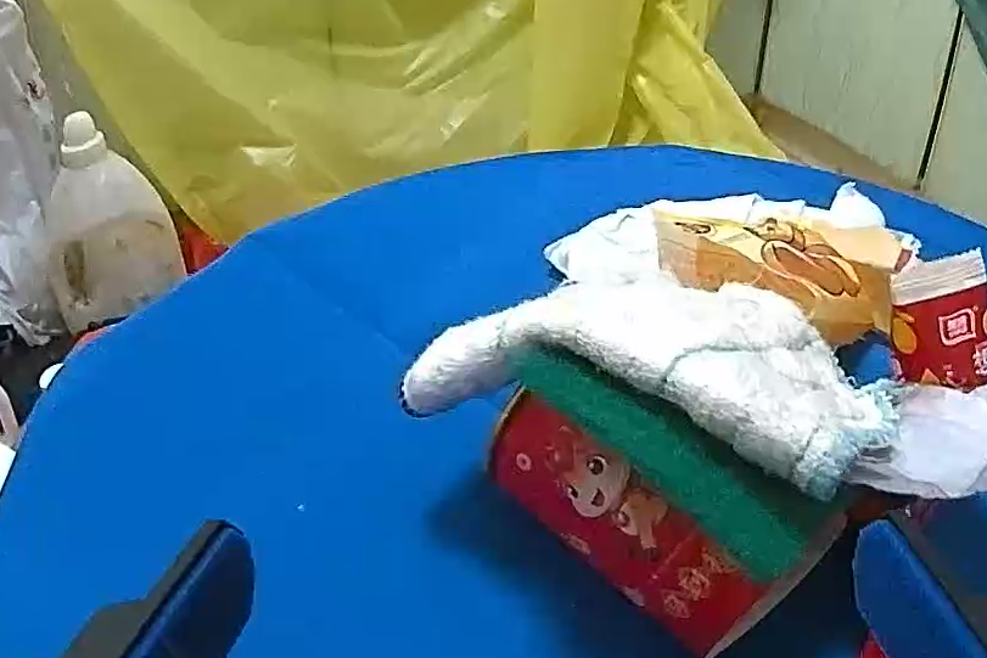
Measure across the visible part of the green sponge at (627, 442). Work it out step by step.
True span ≈ 7.0 cm
Edges: (519, 378), (808, 548)
Span in the image = √((808 - 519)² + (548 - 378)²) = 335 px
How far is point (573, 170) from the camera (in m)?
0.397
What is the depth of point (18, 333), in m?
0.863
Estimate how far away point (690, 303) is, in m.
0.175
